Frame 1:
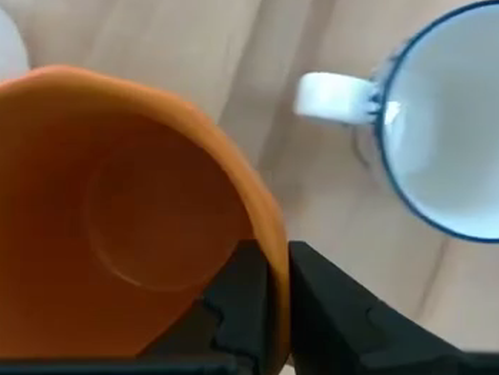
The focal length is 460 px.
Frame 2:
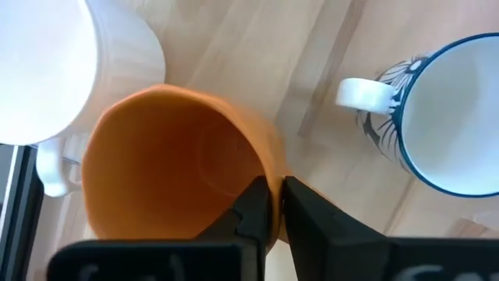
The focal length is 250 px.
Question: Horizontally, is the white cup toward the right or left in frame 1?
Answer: right

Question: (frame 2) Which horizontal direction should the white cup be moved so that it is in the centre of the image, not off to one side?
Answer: right

